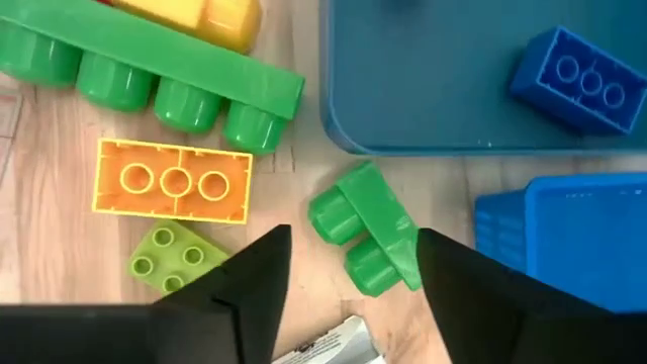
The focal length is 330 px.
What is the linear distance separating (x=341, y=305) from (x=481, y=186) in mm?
106

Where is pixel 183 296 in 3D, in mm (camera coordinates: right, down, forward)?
(-26, 21, 61)

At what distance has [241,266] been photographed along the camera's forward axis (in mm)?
74

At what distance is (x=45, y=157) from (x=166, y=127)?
0.184 ft

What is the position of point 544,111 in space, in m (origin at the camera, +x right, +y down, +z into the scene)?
(0.130, -0.043, 0.192)

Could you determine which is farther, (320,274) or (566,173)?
(566,173)

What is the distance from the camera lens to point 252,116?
0.468 ft

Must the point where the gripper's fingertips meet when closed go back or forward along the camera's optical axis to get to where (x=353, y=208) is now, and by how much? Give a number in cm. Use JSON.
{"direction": "forward", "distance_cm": 4.4}

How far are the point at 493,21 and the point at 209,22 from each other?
0.158m

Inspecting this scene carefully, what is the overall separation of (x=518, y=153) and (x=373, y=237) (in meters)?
0.098

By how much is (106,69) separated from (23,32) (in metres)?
0.031

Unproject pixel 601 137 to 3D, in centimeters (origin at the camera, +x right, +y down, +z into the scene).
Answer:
(17.1, -2.9, 20.2)

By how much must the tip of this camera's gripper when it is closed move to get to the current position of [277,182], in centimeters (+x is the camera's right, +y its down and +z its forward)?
(-3.5, -1.9, 6.3)

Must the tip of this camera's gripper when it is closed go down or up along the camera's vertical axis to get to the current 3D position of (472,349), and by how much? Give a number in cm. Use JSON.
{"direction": "down", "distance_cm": 1.9}

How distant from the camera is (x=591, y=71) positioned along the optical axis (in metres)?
0.173

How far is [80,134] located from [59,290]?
0.247ft

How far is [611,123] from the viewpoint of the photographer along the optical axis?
174 millimetres

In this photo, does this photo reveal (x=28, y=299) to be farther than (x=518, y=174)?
No

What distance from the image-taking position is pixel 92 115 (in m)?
0.157

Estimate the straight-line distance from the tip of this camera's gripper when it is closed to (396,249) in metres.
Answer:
0.052

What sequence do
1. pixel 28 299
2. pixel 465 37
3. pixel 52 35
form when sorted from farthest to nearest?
1. pixel 465 37
2. pixel 28 299
3. pixel 52 35

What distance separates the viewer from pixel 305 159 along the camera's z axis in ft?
0.571

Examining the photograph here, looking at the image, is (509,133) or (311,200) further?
(509,133)

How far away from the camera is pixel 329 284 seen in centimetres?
17.8

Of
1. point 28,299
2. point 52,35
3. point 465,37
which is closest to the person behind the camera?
point 52,35

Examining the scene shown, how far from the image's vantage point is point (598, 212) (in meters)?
0.201

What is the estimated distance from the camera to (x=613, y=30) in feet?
0.663
